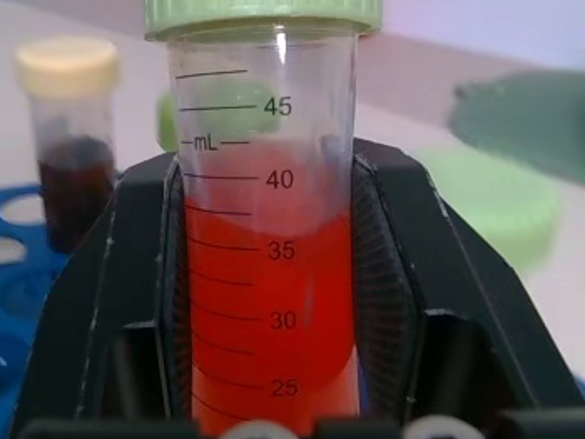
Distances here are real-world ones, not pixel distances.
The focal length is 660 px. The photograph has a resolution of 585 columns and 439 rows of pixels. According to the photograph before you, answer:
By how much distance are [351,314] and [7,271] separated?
0.173 meters

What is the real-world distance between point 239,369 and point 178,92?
39 millimetres

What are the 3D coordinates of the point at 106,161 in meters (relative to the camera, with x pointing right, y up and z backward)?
(-0.066, 0.021, -0.229)

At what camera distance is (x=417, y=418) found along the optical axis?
0.242 ft

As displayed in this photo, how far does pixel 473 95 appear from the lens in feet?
1.756

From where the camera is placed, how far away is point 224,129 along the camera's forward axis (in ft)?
0.272

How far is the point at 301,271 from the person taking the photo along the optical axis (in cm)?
8.8

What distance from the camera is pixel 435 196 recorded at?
3.29 inches

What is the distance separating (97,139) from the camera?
0.729 feet

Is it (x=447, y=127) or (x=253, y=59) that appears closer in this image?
(x=253, y=59)

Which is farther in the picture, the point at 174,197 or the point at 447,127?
the point at 447,127

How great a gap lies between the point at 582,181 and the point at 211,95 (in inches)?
15.06

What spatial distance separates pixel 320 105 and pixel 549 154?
1.313 ft

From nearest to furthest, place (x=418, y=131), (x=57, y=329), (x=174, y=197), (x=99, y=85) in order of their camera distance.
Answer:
(x=57, y=329) → (x=174, y=197) → (x=99, y=85) → (x=418, y=131)

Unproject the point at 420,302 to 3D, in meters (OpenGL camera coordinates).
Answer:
(0.013, -0.008, -0.069)

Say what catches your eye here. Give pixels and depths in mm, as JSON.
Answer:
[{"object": "red test tube", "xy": [269, 262], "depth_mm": 87}]

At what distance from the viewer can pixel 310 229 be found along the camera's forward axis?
0.286 feet

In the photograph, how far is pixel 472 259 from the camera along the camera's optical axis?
0.241ft
